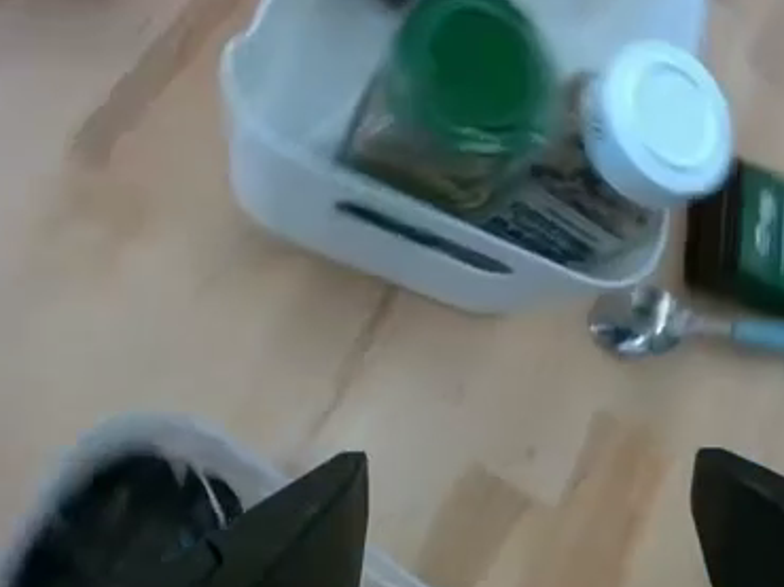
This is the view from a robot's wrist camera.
Which horizontal direction in the frame should the gripper slide to get away from the metal spoon near (643, 321)?
left
Does a forward translation of 110 mm carry the gripper's fingertips past the point level with the metal spoon near (643, 321)? True or false?
false
